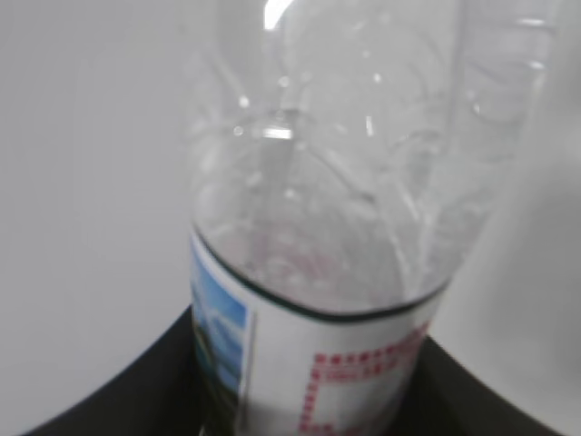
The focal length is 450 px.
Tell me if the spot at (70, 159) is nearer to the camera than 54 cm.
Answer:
yes
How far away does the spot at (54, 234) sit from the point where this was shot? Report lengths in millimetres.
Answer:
It's roughly 301 mm from the lens.
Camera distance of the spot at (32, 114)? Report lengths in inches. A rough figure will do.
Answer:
It's about 12 in away.
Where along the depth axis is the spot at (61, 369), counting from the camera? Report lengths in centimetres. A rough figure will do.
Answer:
Roughly 30 cm from the viewpoint.
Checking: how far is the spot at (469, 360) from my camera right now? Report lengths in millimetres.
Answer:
I'd estimate 266 mm.
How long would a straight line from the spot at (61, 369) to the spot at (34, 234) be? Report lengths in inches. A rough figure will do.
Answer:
I'd say 4 in.
